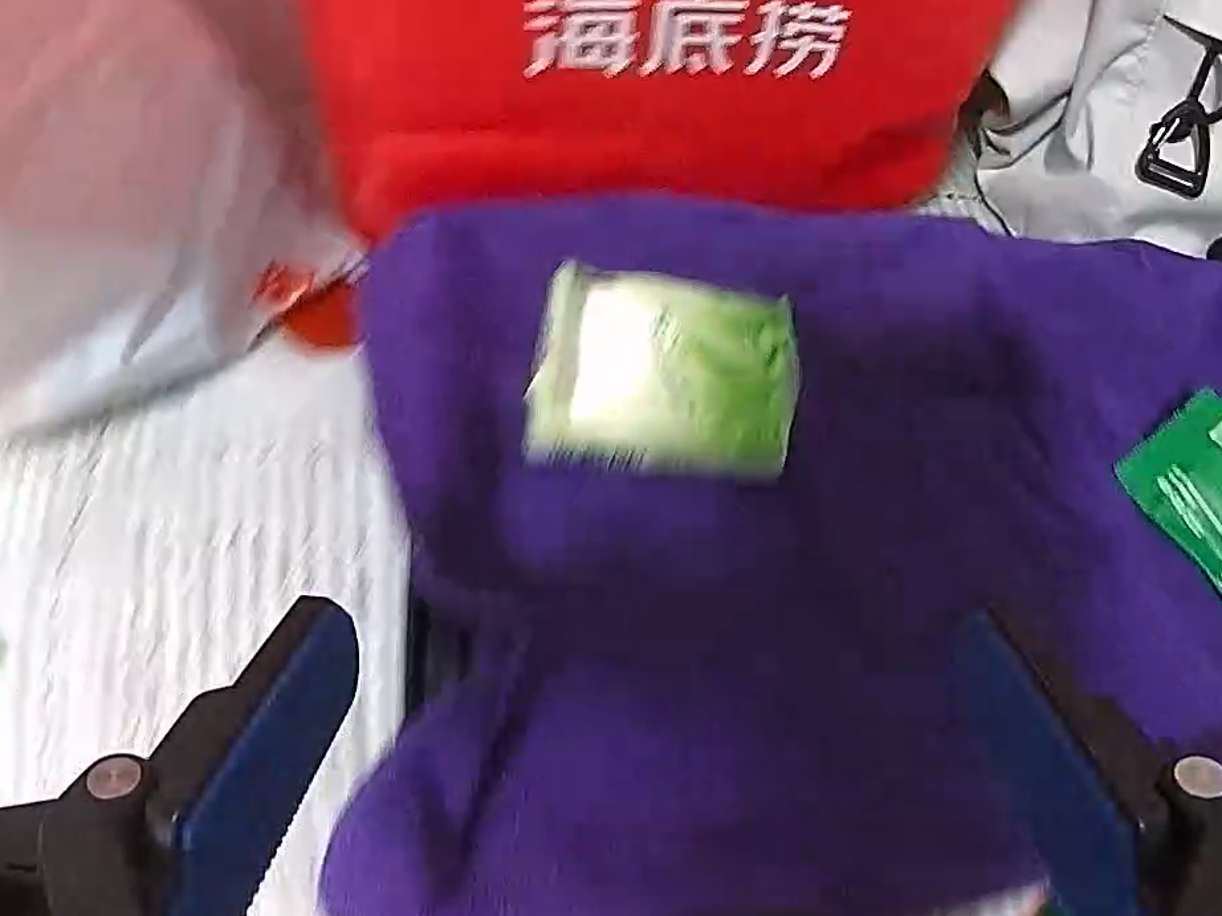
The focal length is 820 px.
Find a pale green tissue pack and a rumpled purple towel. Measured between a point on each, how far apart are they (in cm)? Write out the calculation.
Pale green tissue pack: pixel (663, 393), depth: about 22.6 cm
Rumpled purple towel: pixel (749, 632), depth: about 22.0 cm
Difference across the image: about 7.1 cm
Depth difference = 22.6 - 22.0 = 0.6 cm
Straight-line distance = sqrt(difference across the image^2 + depth difference^2) = sqrt(7.1^2 + 0.6^2) = 7.1 cm
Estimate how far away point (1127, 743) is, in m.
0.072
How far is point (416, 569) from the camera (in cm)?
18.4
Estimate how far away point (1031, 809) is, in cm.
8.0
